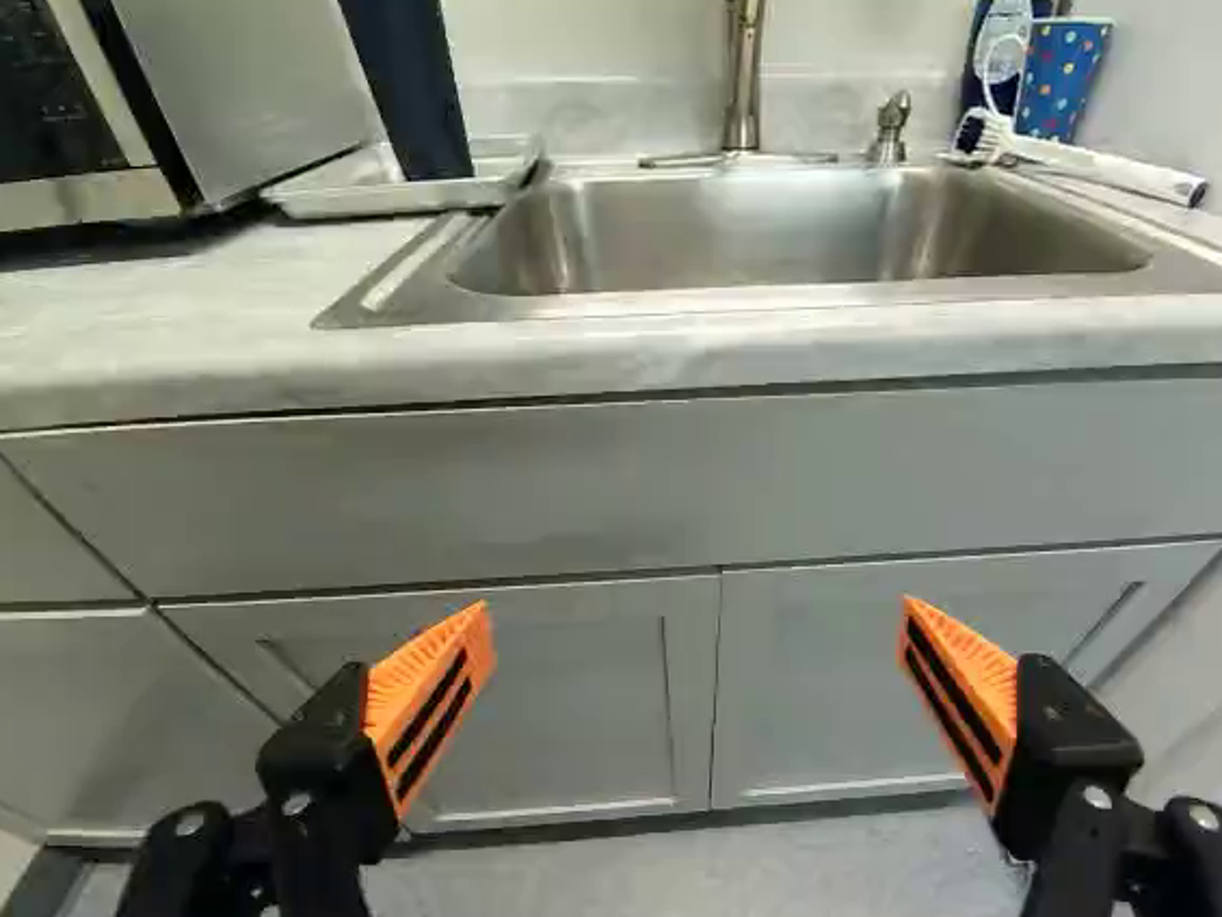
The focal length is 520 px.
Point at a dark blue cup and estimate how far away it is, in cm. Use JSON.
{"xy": [414, 87], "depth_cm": 47.6}
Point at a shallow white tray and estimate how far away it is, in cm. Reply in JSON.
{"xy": [327, 195], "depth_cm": 46.8}
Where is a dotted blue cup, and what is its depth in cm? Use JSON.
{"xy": [1065, 78], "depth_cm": 57.6}
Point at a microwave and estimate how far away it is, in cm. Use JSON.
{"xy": [241, 70], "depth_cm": 45.0}
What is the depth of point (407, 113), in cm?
48.9
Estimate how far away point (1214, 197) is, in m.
0.48
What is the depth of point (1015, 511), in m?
0.41
